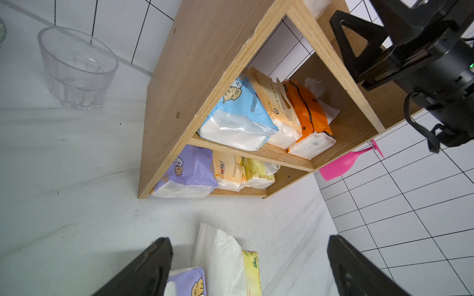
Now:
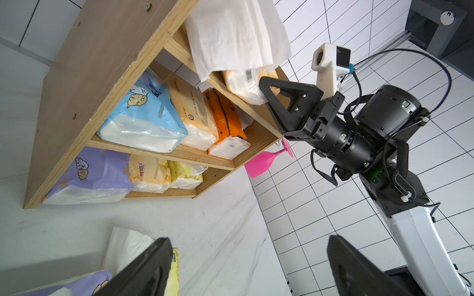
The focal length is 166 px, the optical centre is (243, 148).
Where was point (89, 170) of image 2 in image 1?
[184, 167]
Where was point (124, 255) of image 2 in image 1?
[213, 253]
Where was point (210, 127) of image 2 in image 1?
[294, 122]
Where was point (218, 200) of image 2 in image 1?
[287, 203]
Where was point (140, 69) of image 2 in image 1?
[253, 49]
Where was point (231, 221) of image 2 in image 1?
[302, 227]
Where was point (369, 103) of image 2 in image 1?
moved
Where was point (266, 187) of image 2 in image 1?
[337, 190]
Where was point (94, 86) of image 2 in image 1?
[197, 82]
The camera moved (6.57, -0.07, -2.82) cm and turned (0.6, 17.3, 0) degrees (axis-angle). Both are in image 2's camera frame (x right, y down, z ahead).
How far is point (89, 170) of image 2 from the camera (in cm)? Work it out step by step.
Same point in image 1: (184, 167)
Lens distortion: small
Corrected for the turn = (184, 167) rotated by (-0.6, -17.3, 0) degrees = (118, 172)
Disparity in x = 118 - 89 = 29 px
Pixels from centre = 118 - 243 = -125 px
Depth = (focal length · move right - pixels from centre · move ahead) / disparity = (166 · 6.57 - (-125) · (-2.82)) / 29 = (1090.62 - 352.5) / 29 = 738.12 / 29 = 25.5 cm
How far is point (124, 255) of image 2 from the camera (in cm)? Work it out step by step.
Same point in image 1: (213, 253)
Lens distortion: small, but non-square pixels can throw off triangulation
Depth by eye ≈ 24.8 cm
